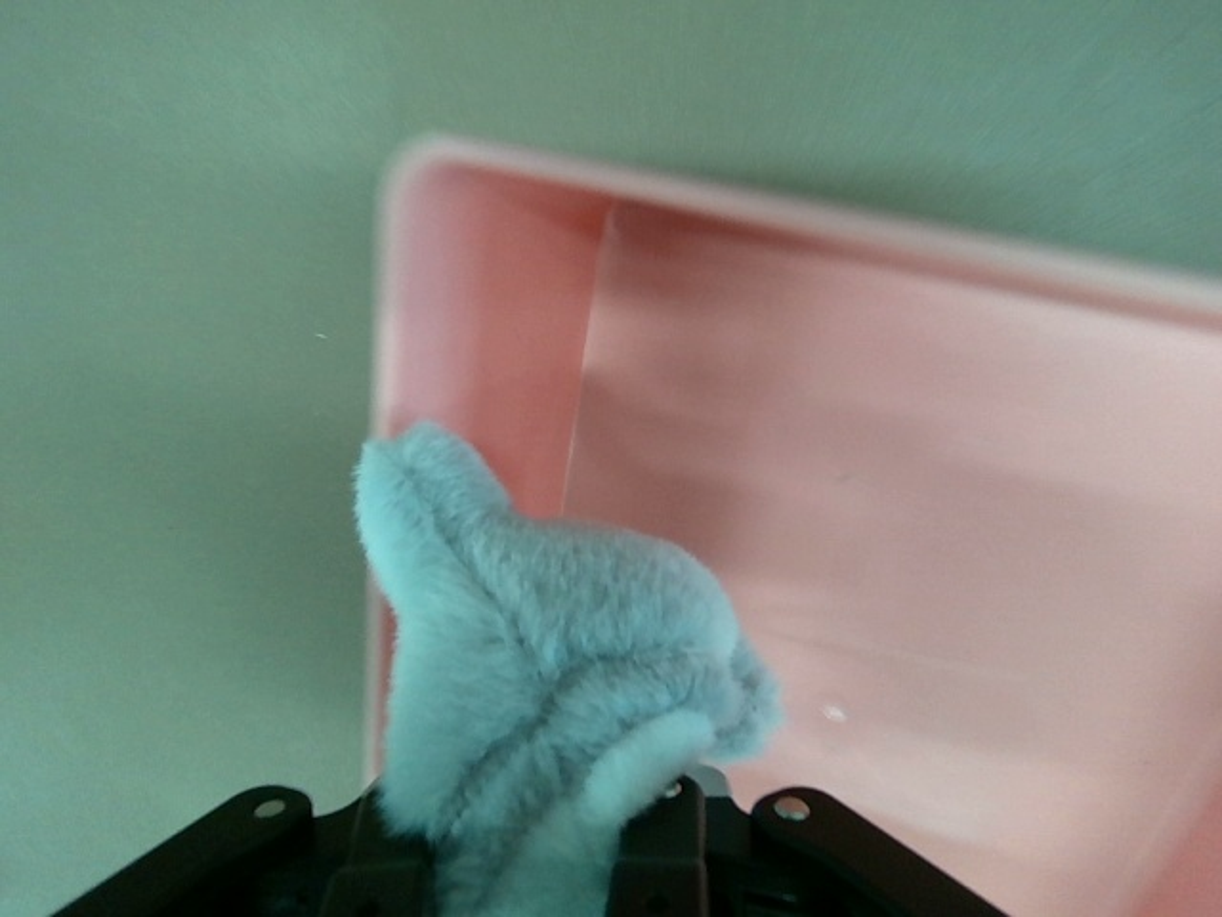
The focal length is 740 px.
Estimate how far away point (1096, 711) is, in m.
0.228
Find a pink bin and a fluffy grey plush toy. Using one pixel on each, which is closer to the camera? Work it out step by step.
Pink bin: at (936, 444), depth ≈ 21.7 cm
Fluffy grey plush toy: at (575, 660), depth ≈ 11.7 cm
Comparison: 11.7 < 21.7
Closer: fluffy grey plush toy
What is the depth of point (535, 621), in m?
0.119
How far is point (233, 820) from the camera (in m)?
0.108
